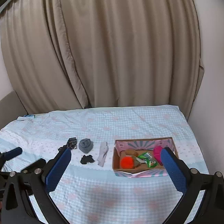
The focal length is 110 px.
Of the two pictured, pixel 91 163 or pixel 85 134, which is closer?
pixel 91 163

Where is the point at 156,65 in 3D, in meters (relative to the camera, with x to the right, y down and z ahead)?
(0.342, -0.367, 0.709)

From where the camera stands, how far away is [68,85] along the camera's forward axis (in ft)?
2.85

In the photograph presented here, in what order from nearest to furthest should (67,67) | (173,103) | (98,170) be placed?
(98,170), (67,67), (173,103)

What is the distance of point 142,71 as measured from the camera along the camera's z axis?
0.75 metres

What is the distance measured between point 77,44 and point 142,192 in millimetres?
1048

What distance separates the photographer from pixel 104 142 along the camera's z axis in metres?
0.63

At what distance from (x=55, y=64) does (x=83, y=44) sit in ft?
0.94

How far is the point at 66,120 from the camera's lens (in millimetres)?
857

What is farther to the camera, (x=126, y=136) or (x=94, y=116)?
(x=94, y=116)

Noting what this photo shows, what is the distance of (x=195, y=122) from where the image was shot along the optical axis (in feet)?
2.40

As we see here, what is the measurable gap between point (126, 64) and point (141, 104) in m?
0.40

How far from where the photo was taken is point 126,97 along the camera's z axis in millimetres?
933

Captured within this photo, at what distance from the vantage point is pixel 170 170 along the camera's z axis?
7.9cm

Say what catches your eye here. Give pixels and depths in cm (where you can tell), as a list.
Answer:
- pinkish-white wall (221, 103)
- bed cover (107, 185): 41.8 cm
- whitish sock (103, 153): 57.2 cm
- small black sock (89, 159): 54.3 cm
- plain grey rolled sock (85, 145): 58.4 cm
- magenta pouch (157, 152): 45.8 cm

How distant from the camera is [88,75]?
0.86m

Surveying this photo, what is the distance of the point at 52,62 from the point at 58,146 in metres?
0.69

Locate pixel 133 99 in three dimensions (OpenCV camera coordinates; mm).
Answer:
(197, -113, 943)
